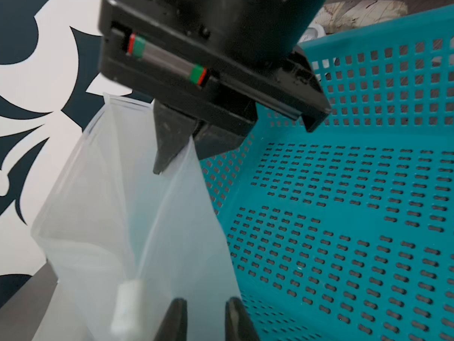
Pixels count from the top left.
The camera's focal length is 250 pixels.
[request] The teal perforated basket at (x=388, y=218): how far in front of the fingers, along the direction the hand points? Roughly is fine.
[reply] 12 cm
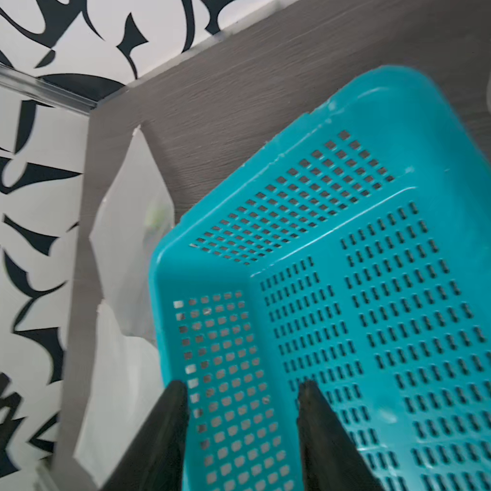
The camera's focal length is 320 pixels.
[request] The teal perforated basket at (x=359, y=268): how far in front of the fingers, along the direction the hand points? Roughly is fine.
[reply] 16 cm
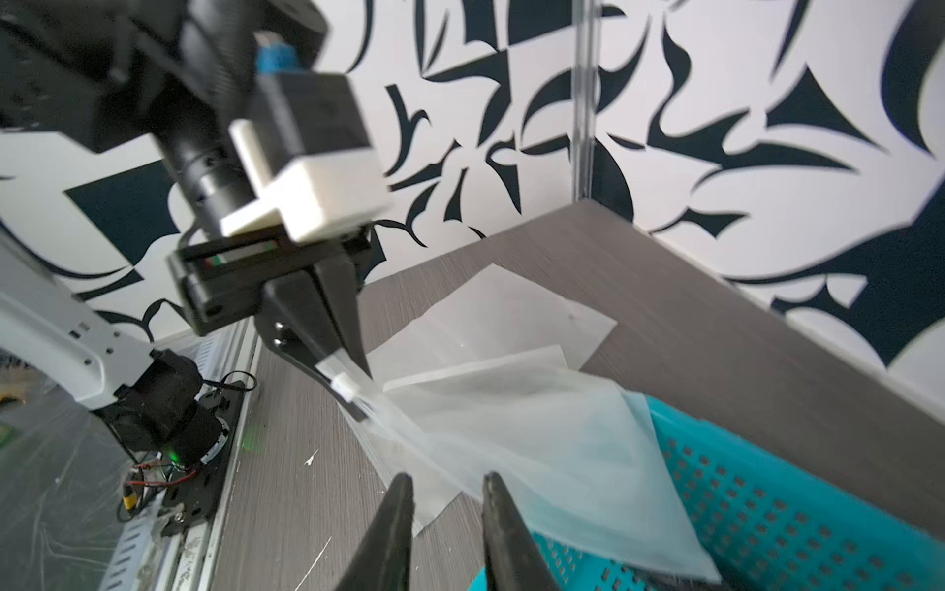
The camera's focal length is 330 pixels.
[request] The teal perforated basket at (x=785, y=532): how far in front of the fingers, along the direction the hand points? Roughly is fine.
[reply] 7 cm
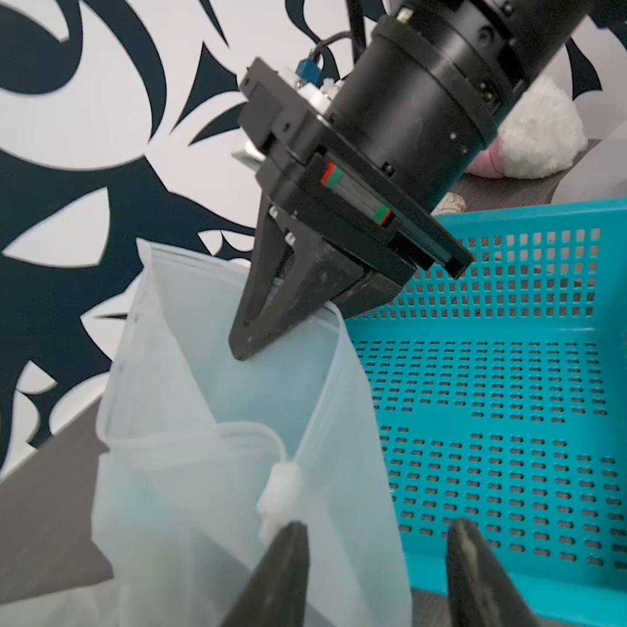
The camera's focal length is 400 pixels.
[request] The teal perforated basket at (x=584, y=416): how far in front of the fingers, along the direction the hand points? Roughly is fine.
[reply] 18 cm
